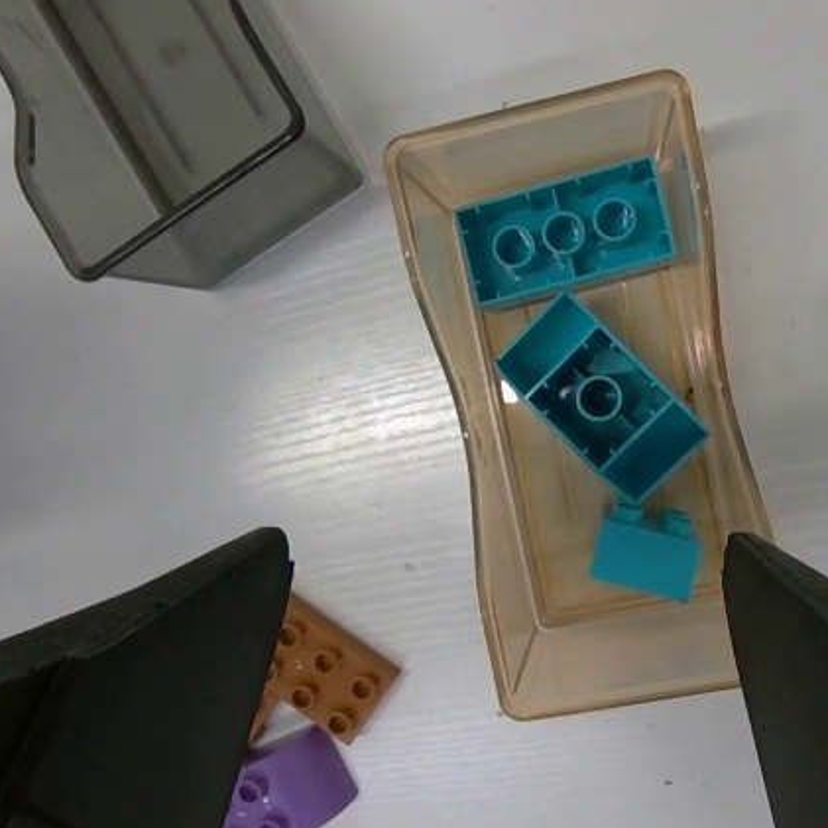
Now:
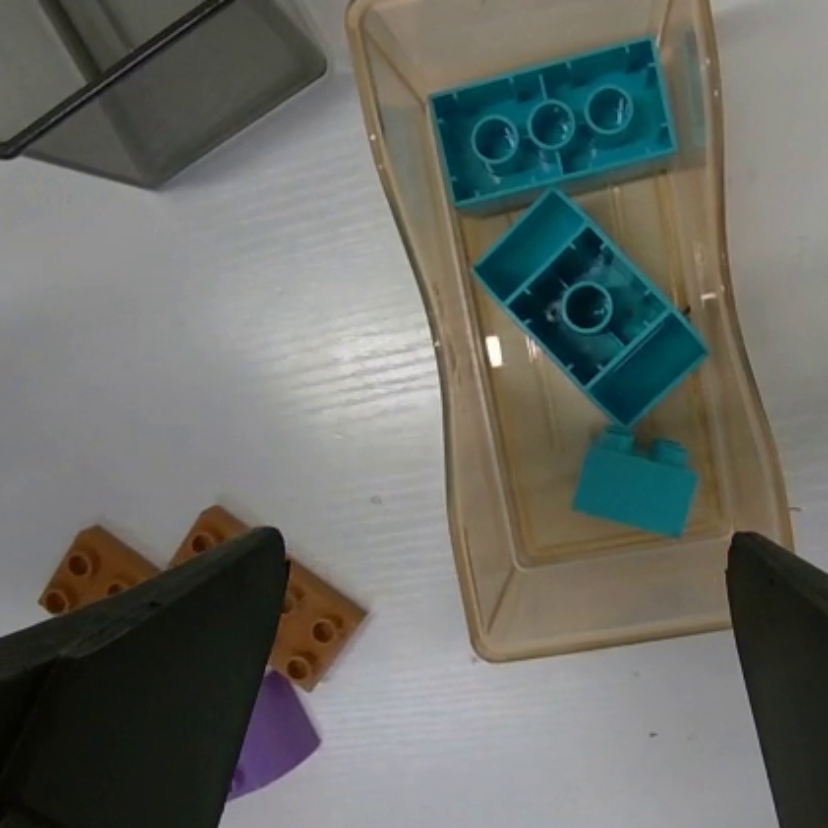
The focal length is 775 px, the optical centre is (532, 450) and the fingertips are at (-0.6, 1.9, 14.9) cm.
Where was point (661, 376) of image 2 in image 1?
[667, 457]
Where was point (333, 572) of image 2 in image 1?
[369, 634]
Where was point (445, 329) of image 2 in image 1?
[471, 415]
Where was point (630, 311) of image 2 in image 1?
[638, 396]
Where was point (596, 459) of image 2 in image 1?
[610, 531]
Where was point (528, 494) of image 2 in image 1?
[548, 562]
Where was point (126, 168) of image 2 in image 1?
[185, 275]
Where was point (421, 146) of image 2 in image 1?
[448, 253]
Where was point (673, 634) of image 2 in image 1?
[685, 692]
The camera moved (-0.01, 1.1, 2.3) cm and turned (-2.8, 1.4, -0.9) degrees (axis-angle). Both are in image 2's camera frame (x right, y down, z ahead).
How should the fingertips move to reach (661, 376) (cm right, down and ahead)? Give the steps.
In image 1: (667, 457)
Lens distortion: small
Corrected for the turn = (667, 457) rotated by (2.8, -1.4, 0.9) degrees = (648, 421)
Parallax in y = 421 - 376 = 45 px
Pixels from centre = 421 - 450 = -29 px
Depth = (focal length * move down - pixels from centre * move ahead) / parallax = (775 * 1.1 - (-29) * 2.3) / 45 = (852.5 - (-66.7)) / 45 = 919.2 / 45 = 20.4 cm
Right of the camera = (x - centre x) * depth / focal length = (661 - 532) * 20.4 / 775 = 3.4 cm
Down from the camera = (y - centre y) * depth / focal length = (376 - 450) * 20.4 / 775 = -1.9 cm
Offset = (right, down, depth) - fingertips = (3.4, -1.9, 20.4) - (-0.6, 1.9, 14.9) = (4.0, -3.8, 5.5) cm
Between the fingers? no
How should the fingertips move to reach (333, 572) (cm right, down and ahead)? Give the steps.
In image 1: (369, 634)
Lens distortion: small
Corrected for the turn = (369, 634) rotated by (2.8, -1.4, 0.9) degrees = (348, 593)
Parallax in y = 593 - 572 = 21 px
Pixels from centre = 593 - 450 = 143 px
Depth = (focal length * move down - pixels from centre * move ahead) / parallax = (775 * 1.1 - 143 * 2.3) / 21 = (852.5 - 328.9) / 21 = 523.6 / 21 = 24.9 cm
Right of the camera = (x - centre x) * depth / focal length = (333 - 532) * 24.9 / 775 = -6.4 cm
Down from the camera = (y - centre y) * depth / focal length = (572 - 450) * 24.9 / 775 = 3.9 cm
Offset = (right, down, depth) - fingertips = (-6.4, 3.9, 24.9) - (-0.6, 1.9, 14.9) = (-5.8, 2.0, 10.0) cm
Between the fingers? no
